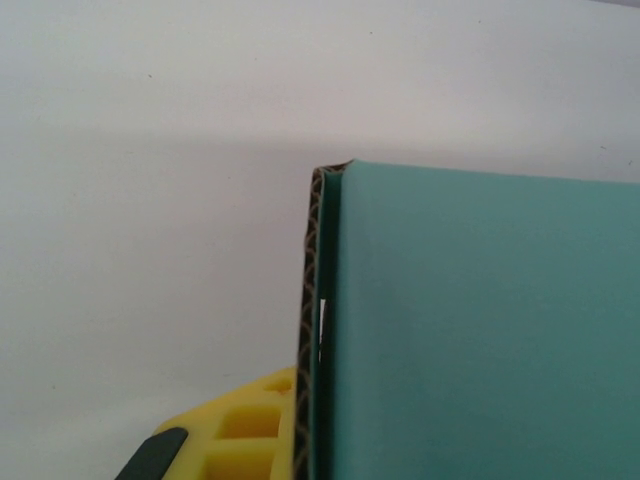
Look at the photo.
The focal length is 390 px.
Depth-wise, of the surface at (541, 63) and the surface at (203, 151), the nearer is the surface at (203, 151).
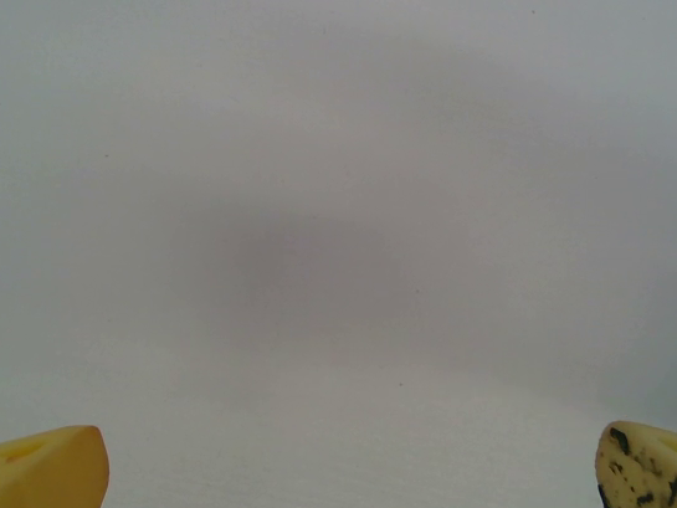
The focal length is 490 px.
Depth-wise, of the surface at (127, 429) and the surface at (536, 271), the nearer is the surface at (127, 429).
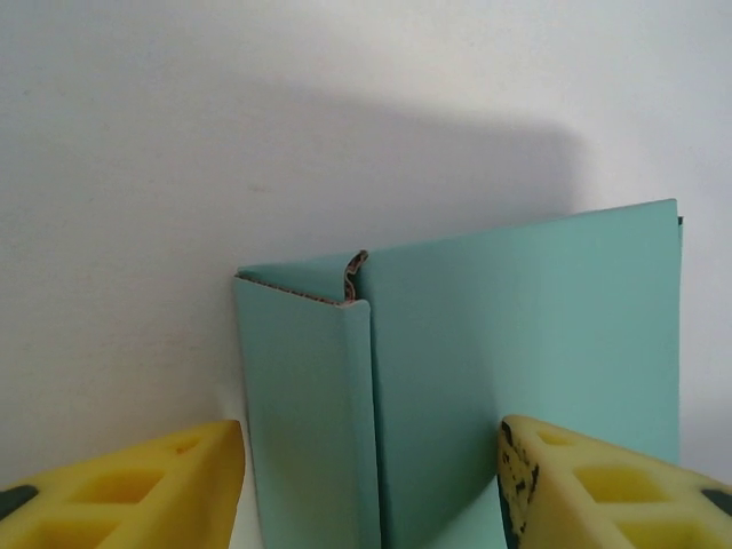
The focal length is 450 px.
Depth-wise, of the surface at (511, 427) and the surface at (611, 146), the nearer is the surface at (511, 427).
